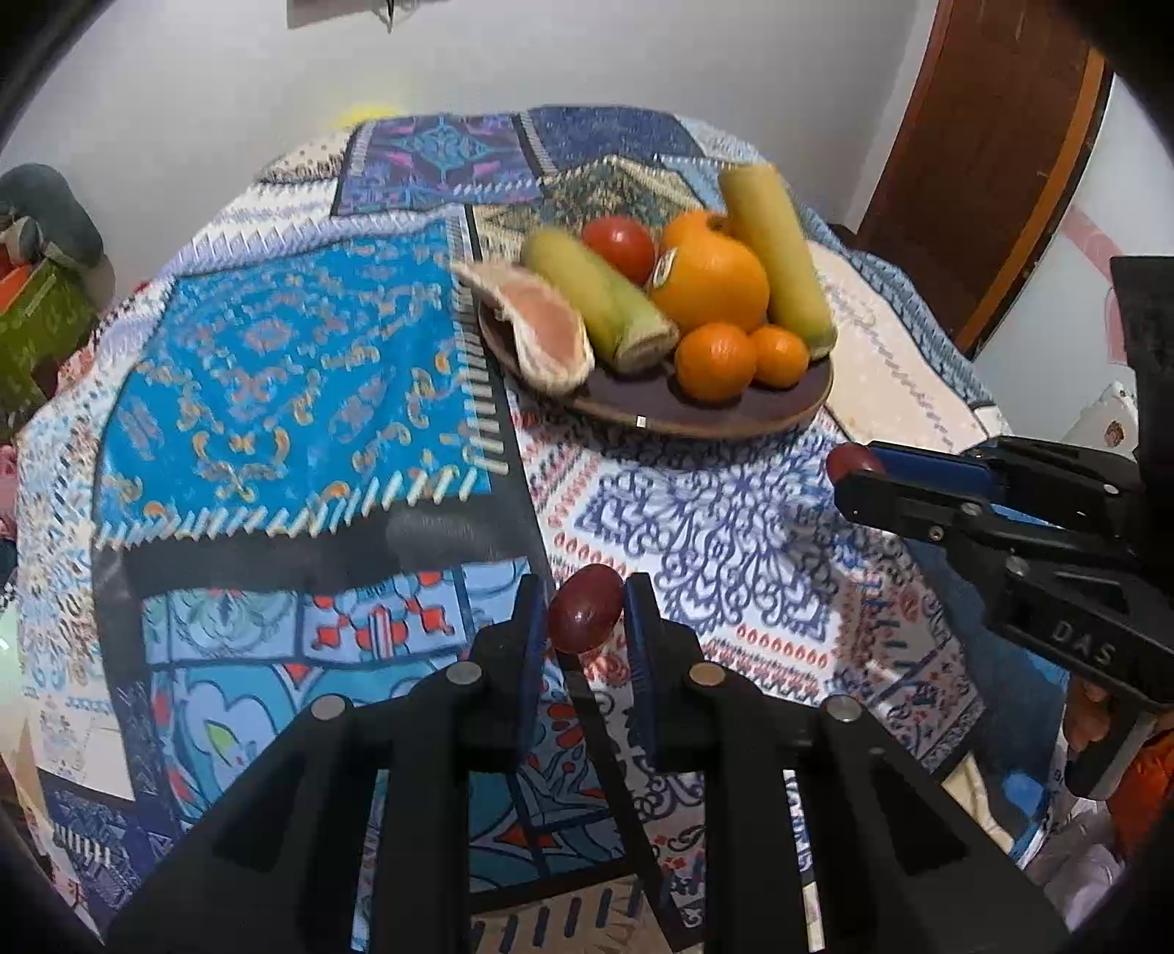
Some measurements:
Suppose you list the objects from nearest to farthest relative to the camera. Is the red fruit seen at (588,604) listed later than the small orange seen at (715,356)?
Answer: no
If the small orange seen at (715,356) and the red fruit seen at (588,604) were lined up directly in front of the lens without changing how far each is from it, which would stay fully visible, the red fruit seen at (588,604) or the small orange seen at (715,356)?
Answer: the red fruit
